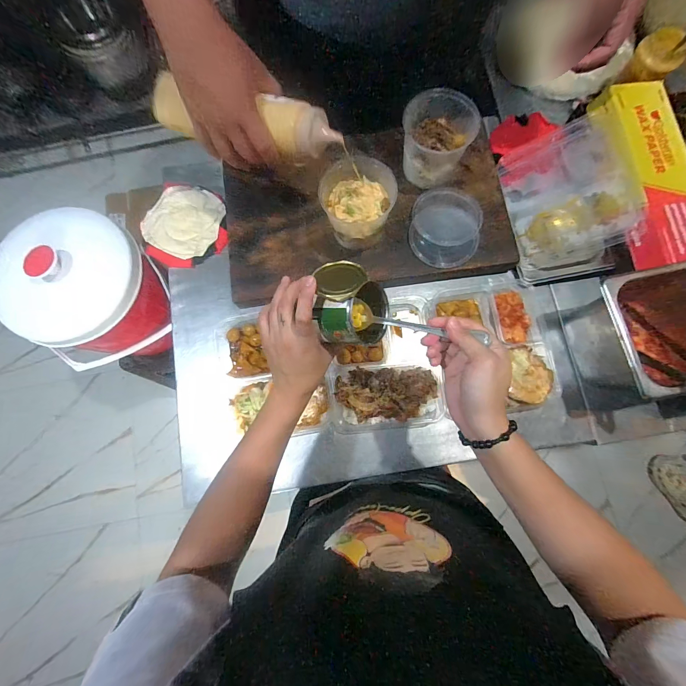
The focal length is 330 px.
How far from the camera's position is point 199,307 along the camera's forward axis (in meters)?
0.626

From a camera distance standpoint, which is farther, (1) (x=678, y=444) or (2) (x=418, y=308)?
(1) (x=678, y=444)

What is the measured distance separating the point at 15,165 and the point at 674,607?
2.431 m

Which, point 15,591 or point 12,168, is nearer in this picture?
point 15,591

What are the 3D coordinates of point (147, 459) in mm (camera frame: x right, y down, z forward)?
(-820, 489, 1400)

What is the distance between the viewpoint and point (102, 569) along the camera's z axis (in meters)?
1.324

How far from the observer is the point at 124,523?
1.343 m

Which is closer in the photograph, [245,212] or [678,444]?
[245,212]

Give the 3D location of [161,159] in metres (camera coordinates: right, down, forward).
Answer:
(-0.946, -0.955, 1.733)

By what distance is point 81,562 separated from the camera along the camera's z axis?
130.4 centimetres

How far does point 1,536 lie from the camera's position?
133.4 centimetres

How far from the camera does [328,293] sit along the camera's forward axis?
35.4 cm

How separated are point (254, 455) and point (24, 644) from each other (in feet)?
5.523

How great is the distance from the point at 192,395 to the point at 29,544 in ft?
4.632

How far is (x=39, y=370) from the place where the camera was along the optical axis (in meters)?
1.448

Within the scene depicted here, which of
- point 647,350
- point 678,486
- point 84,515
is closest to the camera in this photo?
point 647,350

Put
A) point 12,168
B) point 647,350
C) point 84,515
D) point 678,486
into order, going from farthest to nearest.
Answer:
point 12,168 → point 84,515 → point 678,486 → point 647,350

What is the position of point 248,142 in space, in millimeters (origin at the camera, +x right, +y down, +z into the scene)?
(-127, -271, 450)

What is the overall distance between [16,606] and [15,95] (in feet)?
6.676

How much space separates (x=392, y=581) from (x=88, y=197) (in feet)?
7.217

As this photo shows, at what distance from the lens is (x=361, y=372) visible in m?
0.540

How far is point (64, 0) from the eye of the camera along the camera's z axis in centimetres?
120.8

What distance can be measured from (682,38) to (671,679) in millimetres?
866
